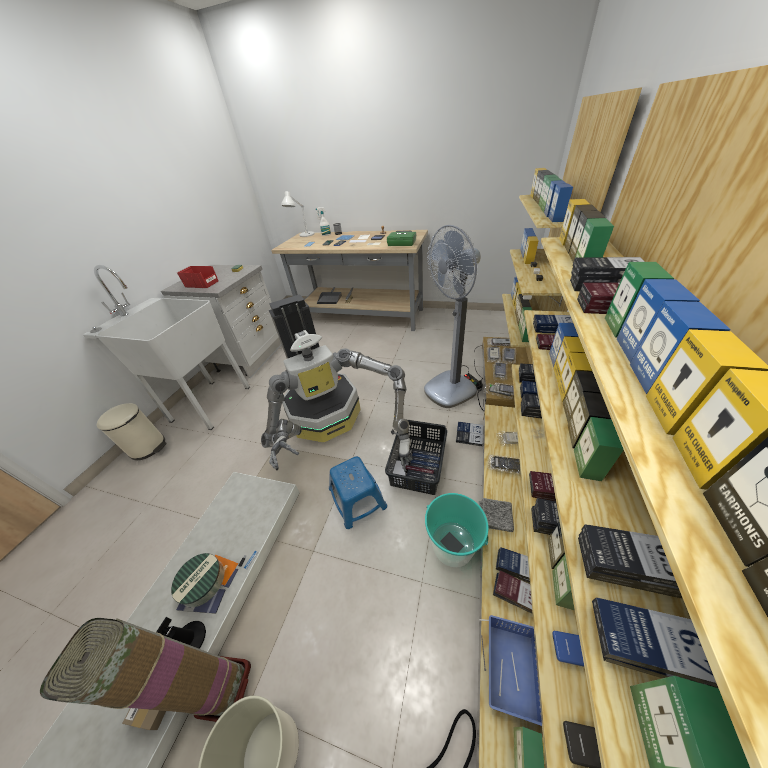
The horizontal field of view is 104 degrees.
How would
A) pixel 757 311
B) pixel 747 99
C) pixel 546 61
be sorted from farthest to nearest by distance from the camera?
pixel 546 61
pixel 747 99
pixel 757 311

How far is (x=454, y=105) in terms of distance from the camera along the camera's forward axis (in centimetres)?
245.2

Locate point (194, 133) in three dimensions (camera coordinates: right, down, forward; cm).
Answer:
(-164.6, -217.6, 260.5)

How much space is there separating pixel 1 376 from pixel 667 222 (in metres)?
3.110

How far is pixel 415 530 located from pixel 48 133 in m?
3.130

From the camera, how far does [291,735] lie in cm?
105.8

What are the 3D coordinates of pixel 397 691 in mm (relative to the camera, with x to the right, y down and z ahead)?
(54, 1240, 1209)

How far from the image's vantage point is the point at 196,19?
8.243 ft

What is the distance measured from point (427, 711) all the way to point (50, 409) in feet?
8.649

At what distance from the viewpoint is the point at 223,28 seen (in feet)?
8.296

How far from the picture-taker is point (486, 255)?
3.118m

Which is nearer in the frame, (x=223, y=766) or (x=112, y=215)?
(x=223, y=766)

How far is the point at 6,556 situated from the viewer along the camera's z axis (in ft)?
5.840

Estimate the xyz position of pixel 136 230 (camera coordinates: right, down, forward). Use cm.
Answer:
(-186.0, -115.4, 225.4)

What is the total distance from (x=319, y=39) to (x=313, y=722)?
4.285 metres

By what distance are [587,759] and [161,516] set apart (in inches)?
87.27

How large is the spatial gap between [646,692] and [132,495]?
2.630m

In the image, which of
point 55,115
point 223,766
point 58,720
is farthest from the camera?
point 55,115

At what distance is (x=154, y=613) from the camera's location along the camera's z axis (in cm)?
140.4

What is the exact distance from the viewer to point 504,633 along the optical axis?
1.213 m

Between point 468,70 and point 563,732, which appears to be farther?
point 468,70

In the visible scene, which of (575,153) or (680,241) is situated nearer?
(680,241)

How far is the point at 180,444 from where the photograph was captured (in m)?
2.332
